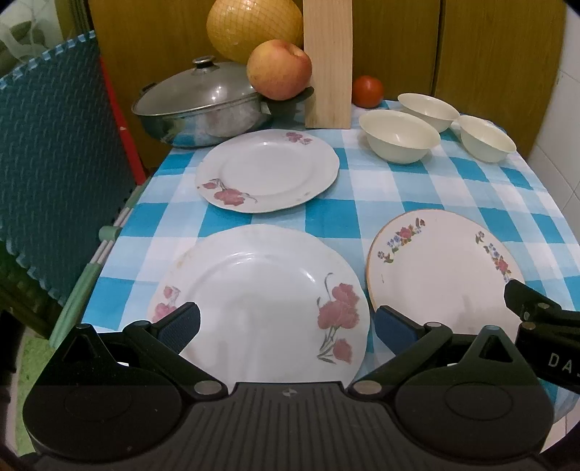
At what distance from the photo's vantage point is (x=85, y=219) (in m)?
0.574

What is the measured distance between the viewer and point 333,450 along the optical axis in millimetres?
40

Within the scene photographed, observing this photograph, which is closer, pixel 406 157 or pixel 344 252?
pixel 344 252

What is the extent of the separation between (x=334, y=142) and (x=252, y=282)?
0.252m

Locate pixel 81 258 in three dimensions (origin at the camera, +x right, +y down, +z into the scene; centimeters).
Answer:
(-55.6, 3.7, 56.9)

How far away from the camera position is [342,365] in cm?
17.0

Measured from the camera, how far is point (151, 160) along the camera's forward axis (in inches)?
27.67

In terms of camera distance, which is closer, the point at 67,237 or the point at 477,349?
the point at 477,349

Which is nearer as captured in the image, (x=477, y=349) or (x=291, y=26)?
(x=477, y=349)

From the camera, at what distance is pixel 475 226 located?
244 mm

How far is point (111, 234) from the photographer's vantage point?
64.1 centimetres

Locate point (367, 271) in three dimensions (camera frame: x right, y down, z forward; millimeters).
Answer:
(64, 22, 216)

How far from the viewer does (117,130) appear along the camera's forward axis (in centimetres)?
64.4

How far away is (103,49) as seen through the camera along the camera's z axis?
0.405m

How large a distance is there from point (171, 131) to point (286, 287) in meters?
0.278

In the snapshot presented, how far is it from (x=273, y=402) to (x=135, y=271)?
0.246 metres

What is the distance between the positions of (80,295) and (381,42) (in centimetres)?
89.0
